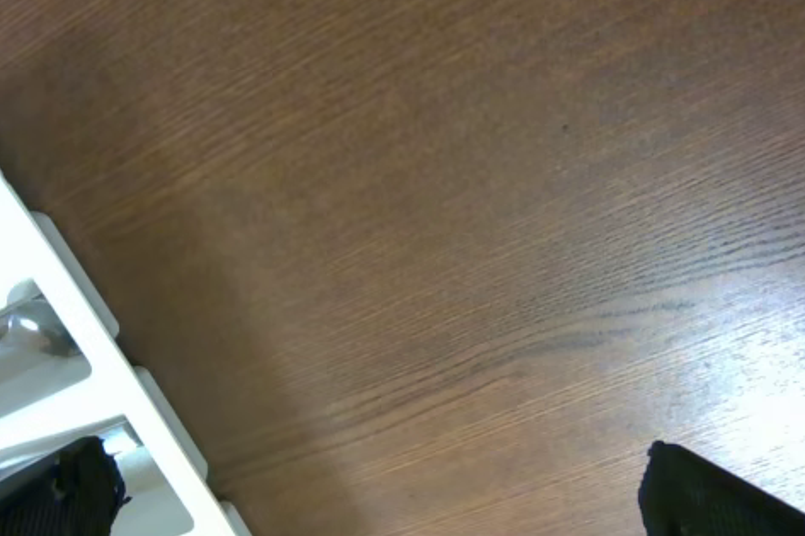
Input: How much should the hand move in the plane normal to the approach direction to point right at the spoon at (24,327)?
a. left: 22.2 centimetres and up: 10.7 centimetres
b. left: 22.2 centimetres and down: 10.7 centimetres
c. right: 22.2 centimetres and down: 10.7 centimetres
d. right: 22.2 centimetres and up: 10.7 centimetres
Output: b. left: 22.2 centimetres and down: 10.7 centimetres
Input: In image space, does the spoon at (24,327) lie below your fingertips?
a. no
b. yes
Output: a. no
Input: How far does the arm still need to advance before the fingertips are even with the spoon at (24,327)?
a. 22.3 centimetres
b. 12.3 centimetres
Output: a. 22.3 centimetres
